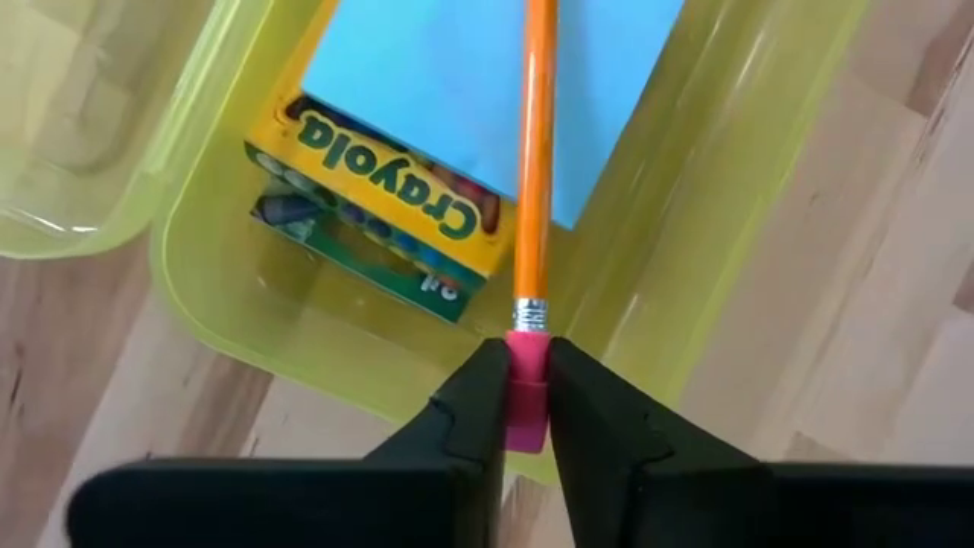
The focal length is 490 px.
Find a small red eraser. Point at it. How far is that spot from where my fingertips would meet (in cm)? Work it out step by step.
Where the fingertips would meet: at (536, 365), depth ~ 11.0 cm
Small red eraser: at (525, 343), depth ~ 9.8 cm
Ahead = object depth - fingertip depth = 9.8 - 11.0 = -1.2 cm
Right of the fingertips ~ -0.3 cm
Down from the fingertips ~ -0.6 cm
Total distance = sqrt(ahead**2 + right**2 + down**2) = sqrt((-1.2)**2 + (-0.3)**2 + (-0.6)**2) = 1.4 cm
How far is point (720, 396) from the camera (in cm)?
17.9
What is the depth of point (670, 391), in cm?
17.7
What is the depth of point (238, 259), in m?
0.152
